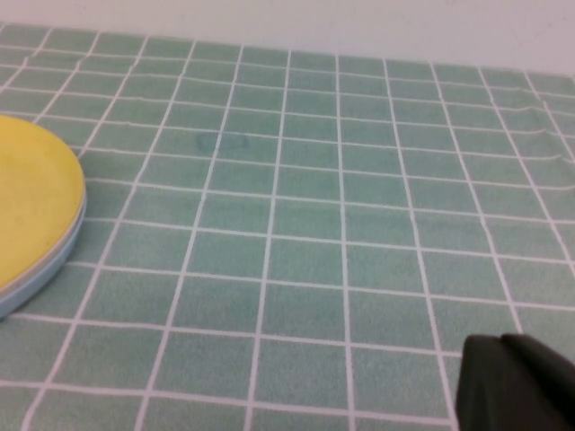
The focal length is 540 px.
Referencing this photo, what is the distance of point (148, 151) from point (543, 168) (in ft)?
0.95

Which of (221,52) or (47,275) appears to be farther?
(221,52)

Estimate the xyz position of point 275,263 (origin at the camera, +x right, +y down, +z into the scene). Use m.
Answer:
(-0.003, 0.024, 0.314)

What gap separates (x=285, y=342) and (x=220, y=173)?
0.468 feet

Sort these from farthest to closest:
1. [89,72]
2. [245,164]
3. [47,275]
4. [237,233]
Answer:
[89,72], [245,164], [237,233], [47,275]

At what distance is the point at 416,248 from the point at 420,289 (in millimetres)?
33

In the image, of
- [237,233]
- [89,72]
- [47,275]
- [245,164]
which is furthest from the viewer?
[89,72]

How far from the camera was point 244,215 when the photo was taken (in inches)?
13.50

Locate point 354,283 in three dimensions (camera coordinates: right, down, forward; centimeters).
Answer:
(4.2, 3.5, 30.8)

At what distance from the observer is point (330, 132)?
42.2 cm

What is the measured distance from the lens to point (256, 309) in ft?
0.95

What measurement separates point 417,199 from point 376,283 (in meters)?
0.09

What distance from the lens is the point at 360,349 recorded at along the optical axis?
275 mm

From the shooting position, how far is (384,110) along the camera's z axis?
45.2cm

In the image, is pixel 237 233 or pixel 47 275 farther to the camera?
pixel 237 233

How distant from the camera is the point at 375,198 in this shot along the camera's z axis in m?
0.37

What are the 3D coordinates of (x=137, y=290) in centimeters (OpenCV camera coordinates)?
(-7.6, 3.7, 29.2)

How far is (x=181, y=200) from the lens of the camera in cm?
34.8

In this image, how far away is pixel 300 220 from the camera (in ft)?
1.13

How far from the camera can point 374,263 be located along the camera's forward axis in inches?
12.63

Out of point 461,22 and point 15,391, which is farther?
point 461,22

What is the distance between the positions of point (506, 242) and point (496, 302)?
54 mm

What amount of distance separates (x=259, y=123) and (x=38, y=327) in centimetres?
22.6
